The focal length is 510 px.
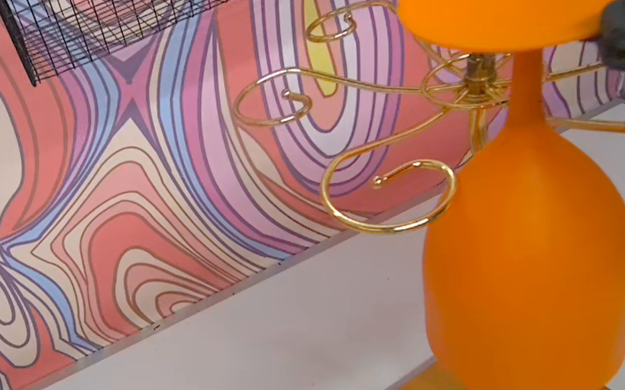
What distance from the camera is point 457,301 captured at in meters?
0.251

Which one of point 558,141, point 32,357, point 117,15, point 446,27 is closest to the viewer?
point 446,27

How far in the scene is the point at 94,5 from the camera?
0.498m

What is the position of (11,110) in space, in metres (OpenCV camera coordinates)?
(-0.311, -0.088, 0.485)

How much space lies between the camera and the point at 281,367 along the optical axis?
0.582 meters

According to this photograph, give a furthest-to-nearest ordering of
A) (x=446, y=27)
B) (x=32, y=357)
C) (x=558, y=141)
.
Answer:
(x=32, y=357) → (x=558, y=141) → (x=446, y=27)

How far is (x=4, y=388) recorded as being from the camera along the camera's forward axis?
58.9 centimetres

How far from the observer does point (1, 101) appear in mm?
476

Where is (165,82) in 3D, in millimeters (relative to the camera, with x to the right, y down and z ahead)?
(-165, -120, 572)

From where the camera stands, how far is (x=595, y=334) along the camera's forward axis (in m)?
0.243

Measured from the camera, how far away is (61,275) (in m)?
0.579

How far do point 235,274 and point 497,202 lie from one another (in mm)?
531

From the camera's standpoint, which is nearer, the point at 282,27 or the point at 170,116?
the point at 170,116

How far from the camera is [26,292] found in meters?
0.561

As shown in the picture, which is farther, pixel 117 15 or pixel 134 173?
pixel 134 173

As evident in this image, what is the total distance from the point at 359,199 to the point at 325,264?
119 millimetres

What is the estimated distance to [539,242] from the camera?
0.227m

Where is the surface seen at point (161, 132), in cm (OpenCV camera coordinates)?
(-17.6, -7.0, 59.1)

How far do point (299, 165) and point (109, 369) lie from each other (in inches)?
13.92

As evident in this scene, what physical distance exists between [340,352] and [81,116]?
0.379 metres

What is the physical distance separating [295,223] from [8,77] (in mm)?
416

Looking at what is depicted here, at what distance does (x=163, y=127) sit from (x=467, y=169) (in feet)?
1.383

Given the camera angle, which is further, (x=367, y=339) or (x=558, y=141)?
(x=367, y=339)
